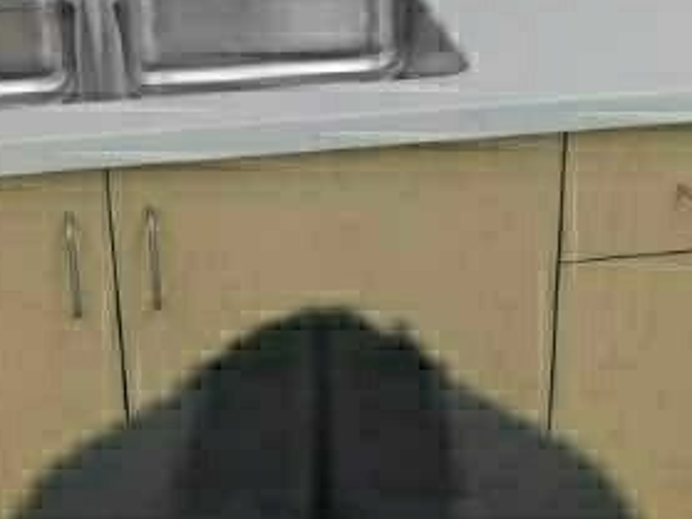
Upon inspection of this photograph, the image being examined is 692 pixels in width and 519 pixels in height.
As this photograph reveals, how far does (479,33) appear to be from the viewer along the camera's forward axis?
1.655 m

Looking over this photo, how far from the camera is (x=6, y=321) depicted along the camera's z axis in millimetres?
1529

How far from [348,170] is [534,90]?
0.608ft

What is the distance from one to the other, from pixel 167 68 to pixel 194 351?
425mm

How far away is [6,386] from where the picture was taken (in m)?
1.561

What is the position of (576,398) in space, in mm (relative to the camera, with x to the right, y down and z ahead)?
(232, 140, 1653)

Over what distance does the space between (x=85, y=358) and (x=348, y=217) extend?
0.938ft

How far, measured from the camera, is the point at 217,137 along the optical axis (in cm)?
144.9

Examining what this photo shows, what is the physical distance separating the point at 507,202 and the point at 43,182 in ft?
1.403

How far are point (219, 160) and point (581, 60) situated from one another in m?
0.369

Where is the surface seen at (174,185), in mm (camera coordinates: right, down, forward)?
(-155, -67, 1490)

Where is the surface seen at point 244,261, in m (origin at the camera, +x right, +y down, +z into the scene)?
(-0.095, 0.002, 1.534)

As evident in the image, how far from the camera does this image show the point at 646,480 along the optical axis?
5.620 ft

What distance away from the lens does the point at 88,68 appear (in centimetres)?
176.9

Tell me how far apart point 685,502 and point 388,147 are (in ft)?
1.772

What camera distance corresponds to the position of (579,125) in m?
1.502

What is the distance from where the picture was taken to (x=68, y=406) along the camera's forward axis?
1.582 meters

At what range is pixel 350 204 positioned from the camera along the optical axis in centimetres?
151.9
